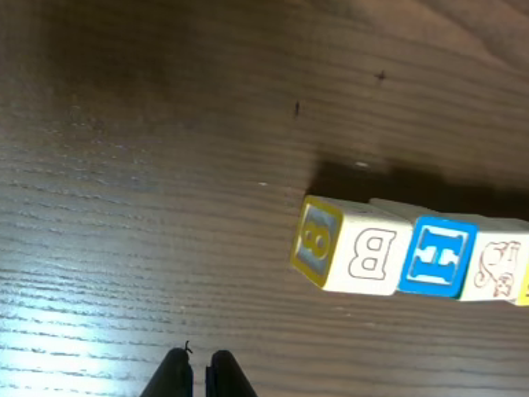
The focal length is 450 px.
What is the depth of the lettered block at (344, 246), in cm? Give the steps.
Physical size ≈ 4.0 cm
Edge pixels: (297, 235), (402, 260)
Apparent size = √((402 - 297)² + (260 - 235)²) = 108 px
Distance from the camera = focal length · physical size / apparent size = 450 · 4.0 / 108 = 16.7 cm
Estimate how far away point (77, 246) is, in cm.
16.3
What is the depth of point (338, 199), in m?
0.18
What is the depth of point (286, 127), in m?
0.17
